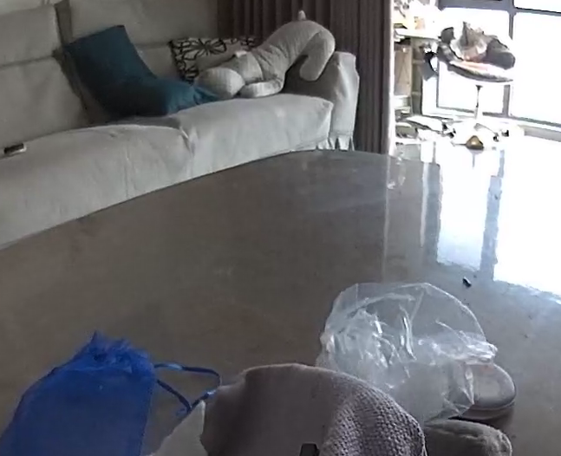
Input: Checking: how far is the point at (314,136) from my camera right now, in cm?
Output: 204.7
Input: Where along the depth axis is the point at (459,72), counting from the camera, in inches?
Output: 129.0
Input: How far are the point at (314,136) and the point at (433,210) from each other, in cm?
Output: 142.2
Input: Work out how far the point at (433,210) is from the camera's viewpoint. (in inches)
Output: 26.2
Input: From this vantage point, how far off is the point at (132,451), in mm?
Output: 242
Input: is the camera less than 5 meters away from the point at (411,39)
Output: Yes.
